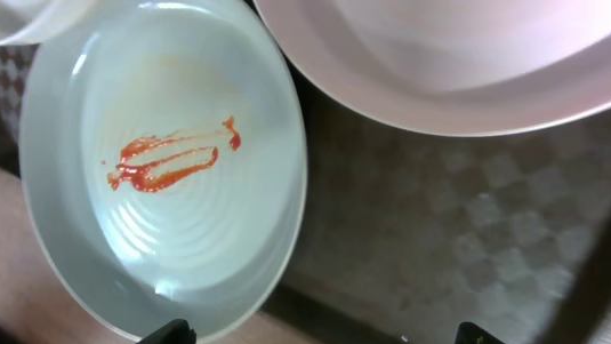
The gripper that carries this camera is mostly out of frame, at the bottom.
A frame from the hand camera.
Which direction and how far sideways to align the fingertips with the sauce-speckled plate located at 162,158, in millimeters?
88 millimeters to the left
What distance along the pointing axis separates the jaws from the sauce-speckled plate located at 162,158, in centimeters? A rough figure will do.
12 centimeters
